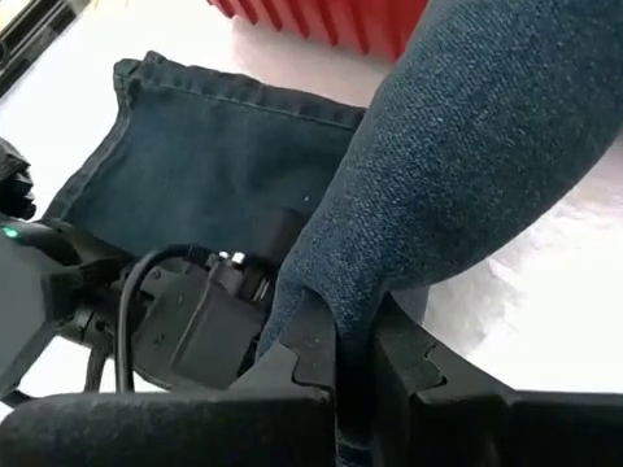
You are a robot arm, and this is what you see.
### what depth is the spot at column 310, row 21 at
Use cm. Answer in JSON.
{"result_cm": 37.2}

### Is the spot at column 589, row 354 less than 20 centimetres away from where the picture was taken? Answer in JSON.
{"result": false}

### Which object lies further away from the lens, the spot at column 36, row 262 or the spot at column 371, row 235? Answer in JSON.
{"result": "spot at column 36, row 262"}

